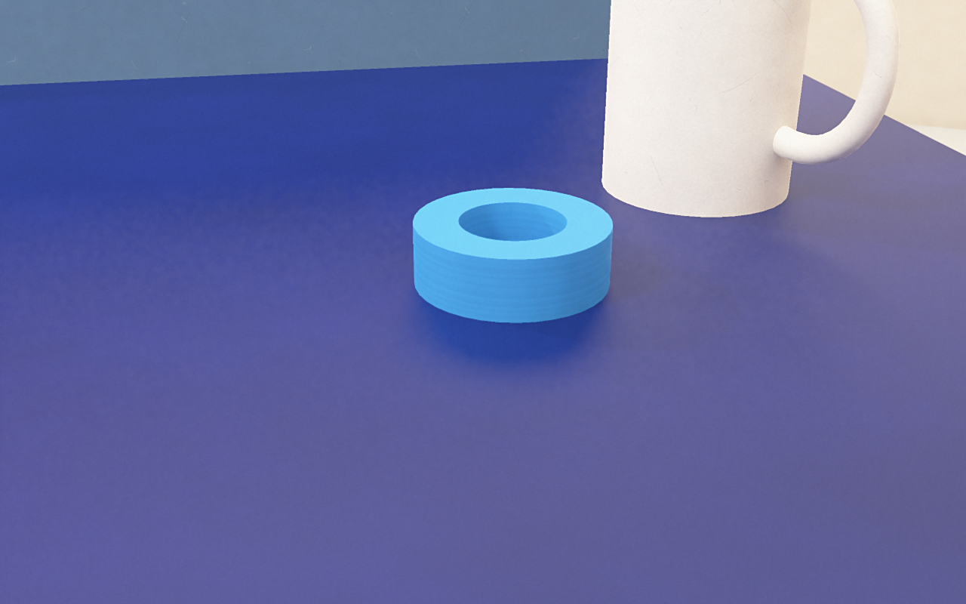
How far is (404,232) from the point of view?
14.72 inches

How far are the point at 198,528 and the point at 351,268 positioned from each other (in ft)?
0.438

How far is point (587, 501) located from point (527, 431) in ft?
0.099

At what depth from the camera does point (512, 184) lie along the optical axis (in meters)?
0.419

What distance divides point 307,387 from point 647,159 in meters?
0.164

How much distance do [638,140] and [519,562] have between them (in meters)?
0.207

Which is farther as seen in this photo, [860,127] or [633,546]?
[860,127]

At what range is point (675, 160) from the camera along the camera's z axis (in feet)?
1.258

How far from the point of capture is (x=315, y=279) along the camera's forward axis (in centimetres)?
33.9

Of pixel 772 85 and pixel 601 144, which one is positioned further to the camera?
pixel 601 144

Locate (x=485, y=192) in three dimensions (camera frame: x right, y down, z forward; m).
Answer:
(0.001, -0.034, 0.353)

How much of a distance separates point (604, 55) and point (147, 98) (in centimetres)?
36.7

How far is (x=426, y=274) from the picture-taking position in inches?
12.65

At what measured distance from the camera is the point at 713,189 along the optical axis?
38.5cm

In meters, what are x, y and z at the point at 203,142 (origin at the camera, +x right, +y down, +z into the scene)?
(-0.115, -0.066, 0.465)

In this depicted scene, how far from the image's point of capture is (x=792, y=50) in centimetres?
37.5

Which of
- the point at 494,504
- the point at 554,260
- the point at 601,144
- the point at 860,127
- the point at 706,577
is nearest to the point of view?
the point at 706,577

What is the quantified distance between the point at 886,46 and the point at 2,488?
0.909 ft

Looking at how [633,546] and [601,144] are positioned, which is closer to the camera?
[633,546]

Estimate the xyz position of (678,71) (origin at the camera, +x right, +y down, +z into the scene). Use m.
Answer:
(0.064, -0.076, 0.371)

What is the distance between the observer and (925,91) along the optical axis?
3.366 metres

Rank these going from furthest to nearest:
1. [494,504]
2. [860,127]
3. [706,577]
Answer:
[860,127]
[494,504]
[706,577]

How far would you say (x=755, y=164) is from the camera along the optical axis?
38.4 centimetres
